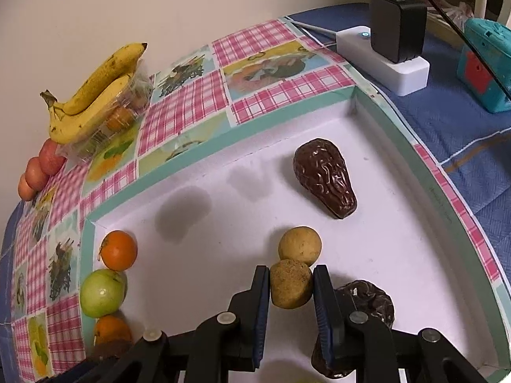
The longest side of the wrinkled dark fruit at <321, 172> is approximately 2.1 inches.
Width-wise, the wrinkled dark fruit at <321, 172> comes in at 1.1 inches.
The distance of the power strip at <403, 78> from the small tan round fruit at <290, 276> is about 8.1 inches.
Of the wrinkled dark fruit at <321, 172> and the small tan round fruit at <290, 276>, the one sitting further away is the wrinkled dark fruit.
